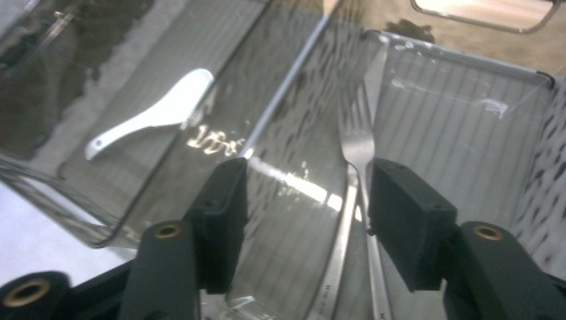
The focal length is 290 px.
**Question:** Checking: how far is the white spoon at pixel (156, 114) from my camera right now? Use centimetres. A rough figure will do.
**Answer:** Estimated at 25 cm.

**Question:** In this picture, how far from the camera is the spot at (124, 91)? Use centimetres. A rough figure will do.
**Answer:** It's about 28 cm away.

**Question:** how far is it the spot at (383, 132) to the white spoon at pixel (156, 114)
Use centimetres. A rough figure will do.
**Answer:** Close to 19 cm.

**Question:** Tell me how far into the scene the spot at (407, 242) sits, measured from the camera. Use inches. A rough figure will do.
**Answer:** The spot at (407, 242) sits about 3 in away.

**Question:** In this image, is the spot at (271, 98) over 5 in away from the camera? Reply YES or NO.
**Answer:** YES

